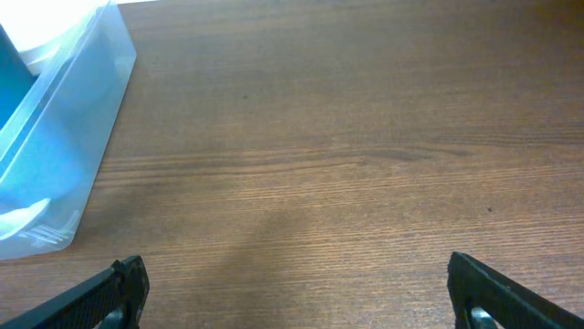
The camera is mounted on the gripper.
Question: How far ahead along the tool axis is the container located at (x=56, y=132) from the TCP?
[A] 2 inches
[B] 11 inches
[C] 3 inches
[D] 6 inches
Answer: D

Question: Is the container located at (x=56, y=132) leftwards compared to the claw?
[A] No
[B] Yes
Answer: B

